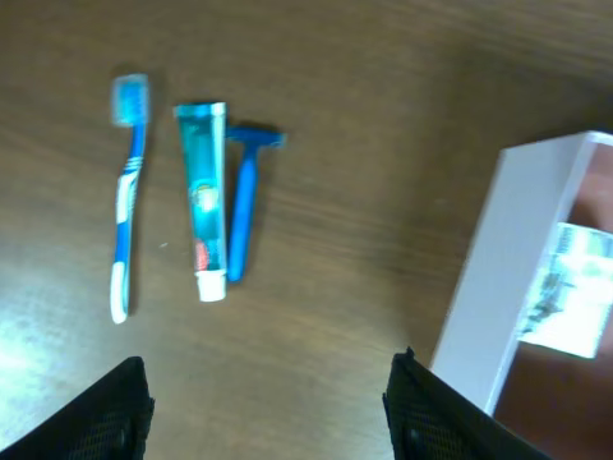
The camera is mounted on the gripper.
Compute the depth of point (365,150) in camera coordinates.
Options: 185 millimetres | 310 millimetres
310 millimetres
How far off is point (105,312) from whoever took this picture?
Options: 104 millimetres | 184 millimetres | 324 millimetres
324 millimetres
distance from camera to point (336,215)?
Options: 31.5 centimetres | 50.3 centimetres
31.5 centimetres
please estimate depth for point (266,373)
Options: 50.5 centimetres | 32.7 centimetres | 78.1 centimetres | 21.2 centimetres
32.7 centimetres
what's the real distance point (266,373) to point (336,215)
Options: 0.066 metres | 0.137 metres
0.137 metres
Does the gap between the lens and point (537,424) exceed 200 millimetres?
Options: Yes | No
Yes
